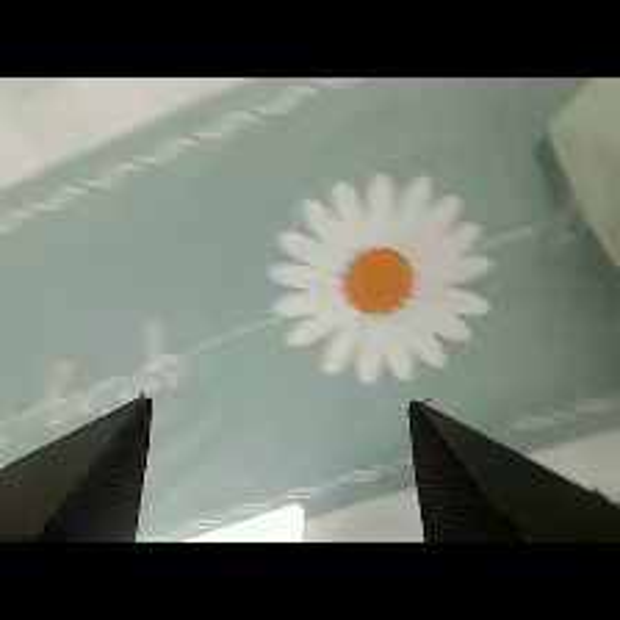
The point at column 250, row 499 is how far from the point at column 53, row 289? Answer in cm. 17.4 centimetres
what is distance of the point at column 250, row 499 to the camera
Answer in cm. 41.1 centimetres
does the point at column 482, row 294 sit further than 19 centimetres away from the lens yes
Depth reading at the point at column 272, row 322? Answer in cm. 38.1 centimetres
Estimate the distance between the camera and the point at column 53, row 289. Answer in cm. 39.3 centimetres
Quick check: how far is the point at column 502, row 363 from the point at column 272, row 322? Answer in cm. 13.1 centimetres
Need depth of the point at column 380, row 250 from the camera. Answer in cm. 36.3 centimetres
What's the range from the camera to the point at column 502, row 363? Answer in cm. 37.1 centimetres
